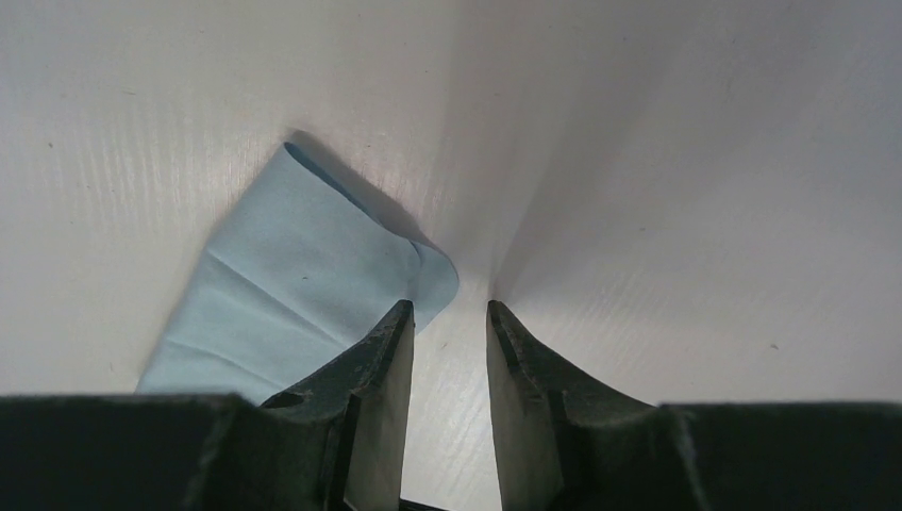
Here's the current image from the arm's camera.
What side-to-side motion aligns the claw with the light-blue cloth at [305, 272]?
1.9 inches to the left.
